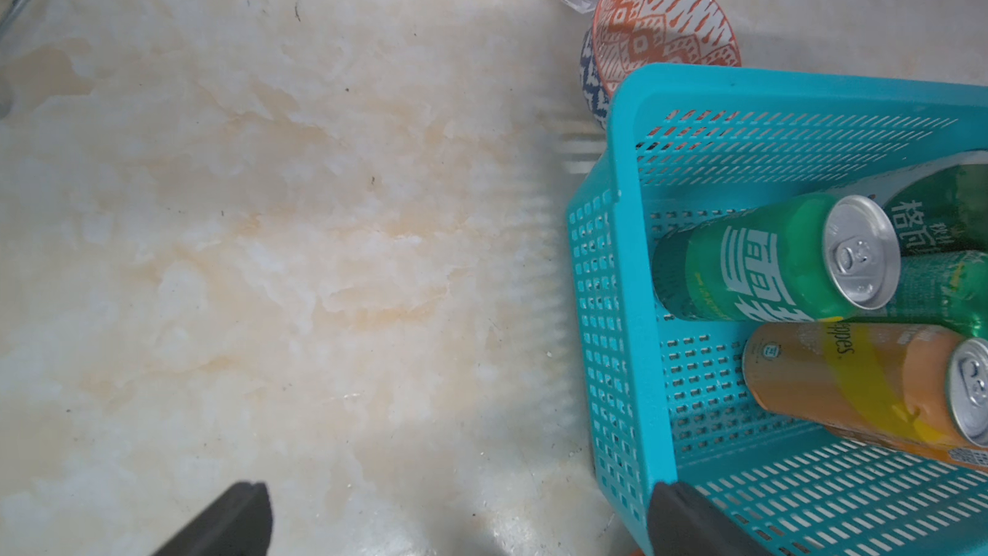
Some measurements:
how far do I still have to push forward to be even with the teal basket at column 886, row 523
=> roughly 3.6 inches
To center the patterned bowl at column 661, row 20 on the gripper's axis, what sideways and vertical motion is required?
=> right by 5.8 inches / up by 3.7 inches
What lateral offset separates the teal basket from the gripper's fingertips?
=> right by 10.5 inches
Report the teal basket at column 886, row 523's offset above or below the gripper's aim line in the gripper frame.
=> down by 6.3 inches
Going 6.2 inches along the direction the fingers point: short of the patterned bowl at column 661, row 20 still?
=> yes
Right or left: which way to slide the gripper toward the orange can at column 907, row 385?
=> right
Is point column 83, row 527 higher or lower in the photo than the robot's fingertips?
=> lower
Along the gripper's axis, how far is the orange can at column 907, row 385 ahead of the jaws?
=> roughly 4.2 inches
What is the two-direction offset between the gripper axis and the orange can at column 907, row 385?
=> right by 9.8 inches / down by 2.7 inches
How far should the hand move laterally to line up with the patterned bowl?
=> right by 5.8 inches
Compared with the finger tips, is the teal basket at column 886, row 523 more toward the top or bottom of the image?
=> bottom
